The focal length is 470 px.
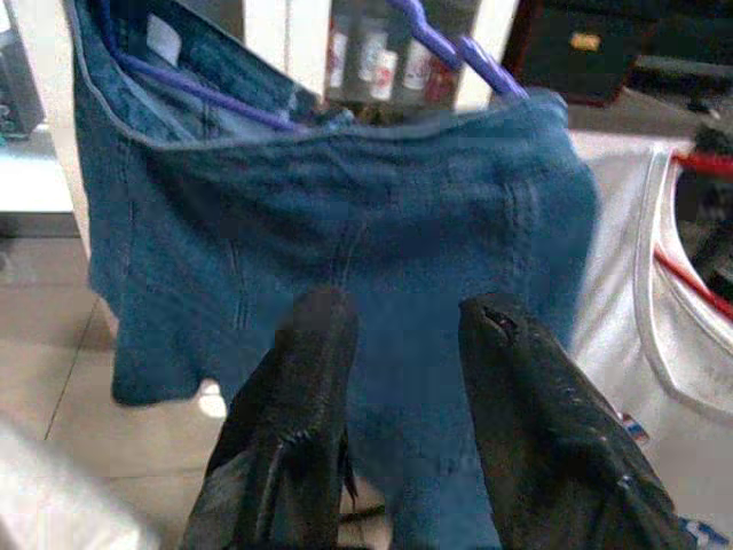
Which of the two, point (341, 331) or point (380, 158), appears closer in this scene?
point (341, 331)

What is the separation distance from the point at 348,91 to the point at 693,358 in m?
0.689

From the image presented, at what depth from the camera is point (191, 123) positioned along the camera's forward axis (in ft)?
0.979

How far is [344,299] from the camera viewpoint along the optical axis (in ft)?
0.298

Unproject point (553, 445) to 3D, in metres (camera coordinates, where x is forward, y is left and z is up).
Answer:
(0.061, -0.025, -0.022)

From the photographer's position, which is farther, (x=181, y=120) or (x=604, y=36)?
(x=604, y=36)

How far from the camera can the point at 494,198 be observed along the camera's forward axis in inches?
6.28

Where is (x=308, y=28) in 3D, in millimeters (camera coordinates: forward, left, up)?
(712, 85, 386)

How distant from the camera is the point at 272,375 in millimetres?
69

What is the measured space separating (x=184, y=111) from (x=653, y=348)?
35.0cm

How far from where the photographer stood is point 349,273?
0.679ft

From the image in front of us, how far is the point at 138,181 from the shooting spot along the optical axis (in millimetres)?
265

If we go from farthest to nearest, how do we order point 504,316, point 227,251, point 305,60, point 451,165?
point 305,60
point 227,251
point 451,165
point 504,316

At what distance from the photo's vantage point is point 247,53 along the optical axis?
294 mm

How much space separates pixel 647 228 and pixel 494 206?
20.1 cm

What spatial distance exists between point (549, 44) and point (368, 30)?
1.114ft

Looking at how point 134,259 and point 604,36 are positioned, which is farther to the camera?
point 604,36

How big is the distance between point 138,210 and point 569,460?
0.942ft

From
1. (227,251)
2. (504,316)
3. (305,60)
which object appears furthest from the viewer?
(305,60)

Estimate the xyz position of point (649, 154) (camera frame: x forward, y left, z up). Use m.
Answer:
(0.300, -0.186, 0.081)

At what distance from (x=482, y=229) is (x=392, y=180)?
0.037m

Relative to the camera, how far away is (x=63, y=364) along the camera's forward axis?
963 mm

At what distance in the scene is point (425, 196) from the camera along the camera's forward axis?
16.8cm
